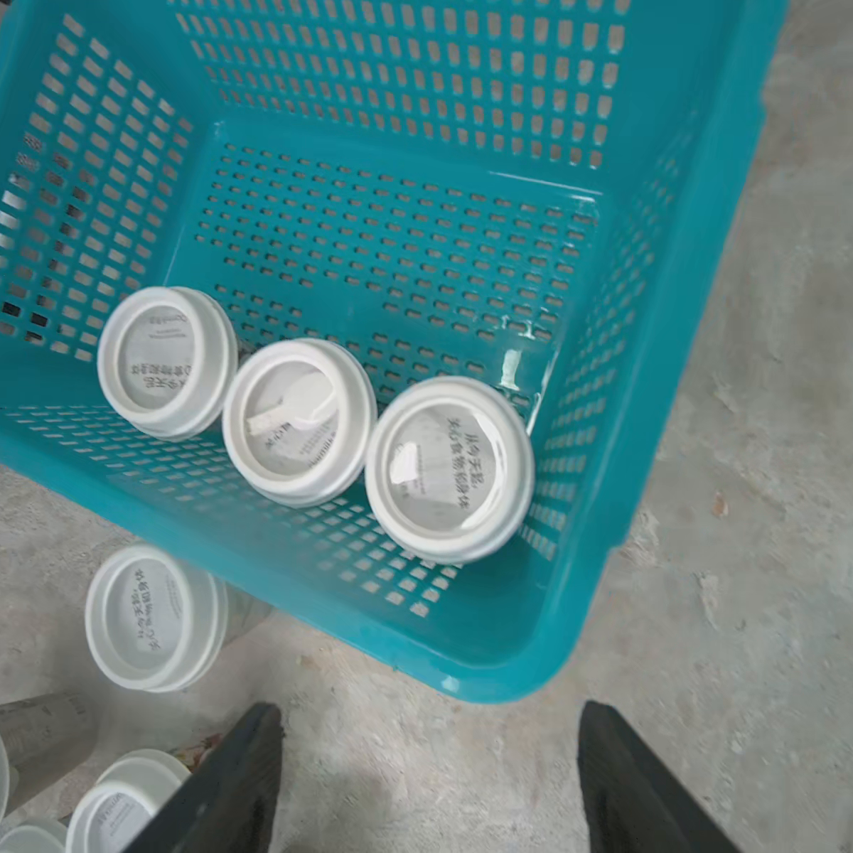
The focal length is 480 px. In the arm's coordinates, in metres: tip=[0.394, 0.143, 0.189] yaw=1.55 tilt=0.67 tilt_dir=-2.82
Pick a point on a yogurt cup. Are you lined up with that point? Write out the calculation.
Yogurt cup: pixel (452, 457)
Going straight down, the gripper lands at: (491, 636)
Offset right in the image ≈ -0.018 m
Offset up in the image ≈ 0.064 m
Image right, in the arm's axes = (cos(yaw), sin(yaw)) = (cos(1.55), sin(1.55)) = (0.021, 1.000)
Image up, in the arm's axes = (-sin(yaw), cos(yaw)) = (-1.000, 0.021)
Move = offset right × image right + offset up × image up = -0.018 × (0.021, 1.000) + 0.064 × (-1.000, 0.021) = (-0.064, -0.017) m
Target = tip + move = (0.394, 0.143) + (-0.064, -0.017) = (0.330, 0.126) m
Distance to move = √((-0.064)² + (-0.017)²) = 0.066 m
Lined up (within 0.02 m)? 0.066 ≥ 0.02, so no
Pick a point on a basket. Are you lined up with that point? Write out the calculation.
Basket: pixel (443, 185)
Going straight down, the gripper lands at: (491, 636)
Offset right in the image ≈ -0.038 m
Offset up in the image ≈ 0.231 m
Image right, in the arm's axes = (cos(yaw), sin(yaw)) = (cos(1.55), sin(1.55)) = (0.021, 1.000)
Image up, in the arm's axes = (-sin(yaw), cos(yaw)) = (-1.000, 0.021)
Move = offset right × image right + offset up × image up = -0.038 × (0.021, 1.000) + 0.231 × (-1.000, 0.021) = (-0.232, -0.033) m
Target = tip + move = (0.394, 0.143) + (-0.232, -0.033) = (0.162, 0.110) m
Distance to move = √((-0.232)² + (-0.033)²) = 0.234 m
Lined up (within 0.02 m)? 0.234 ≥ 0.02, so no
